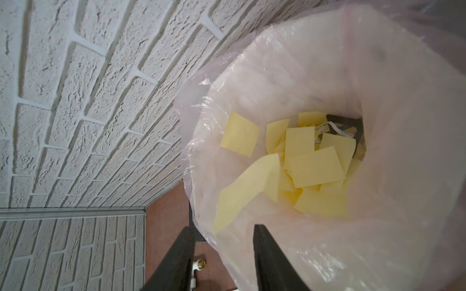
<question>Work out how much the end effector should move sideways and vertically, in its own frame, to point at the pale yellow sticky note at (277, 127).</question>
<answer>right 95 millimeters / down 27 millimeters</answer>
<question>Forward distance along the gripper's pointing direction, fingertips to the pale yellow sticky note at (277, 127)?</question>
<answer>about 230 millimeters</answer>
